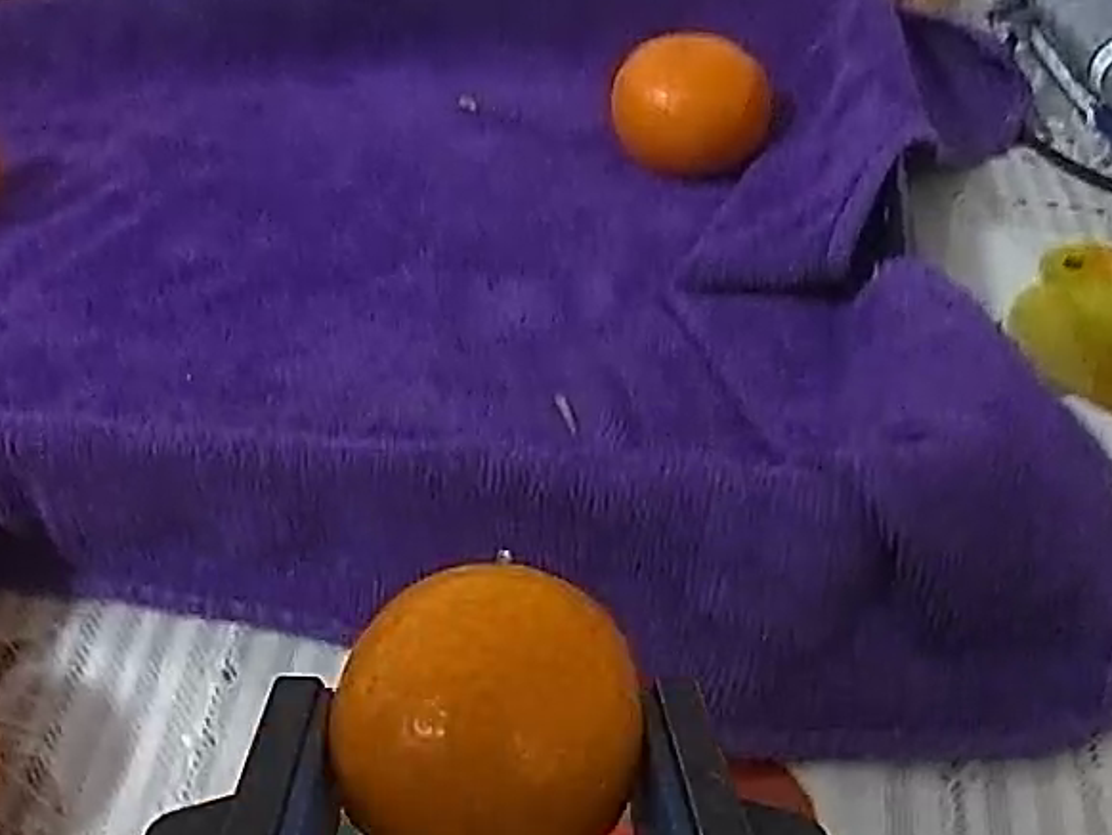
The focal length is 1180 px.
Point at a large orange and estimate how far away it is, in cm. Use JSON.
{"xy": [488, 704], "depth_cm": 10.2}
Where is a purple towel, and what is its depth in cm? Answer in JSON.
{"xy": [320, 299], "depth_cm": 26.7}
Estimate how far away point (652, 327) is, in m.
0.24
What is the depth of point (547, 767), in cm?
10.1
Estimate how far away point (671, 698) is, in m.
0.11
